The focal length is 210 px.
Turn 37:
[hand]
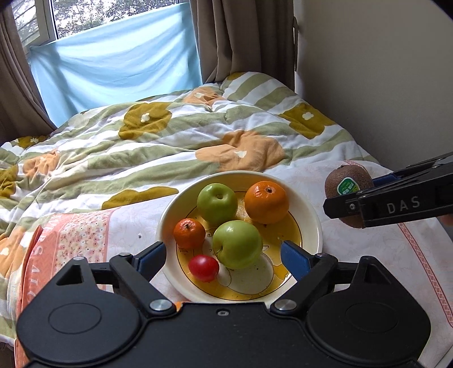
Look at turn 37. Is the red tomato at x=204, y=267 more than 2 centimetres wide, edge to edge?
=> Yes
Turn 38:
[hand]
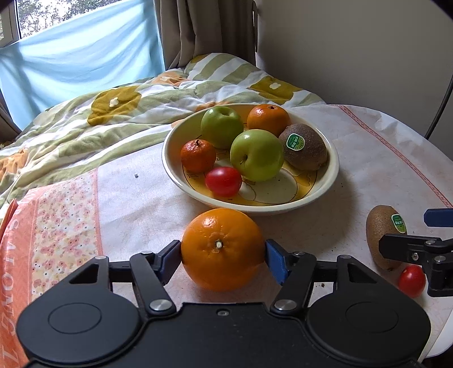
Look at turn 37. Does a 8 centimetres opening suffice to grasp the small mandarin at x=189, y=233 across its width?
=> Yes
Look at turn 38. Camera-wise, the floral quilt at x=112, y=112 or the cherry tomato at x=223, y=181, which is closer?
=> The closer one is the cherry tomato.
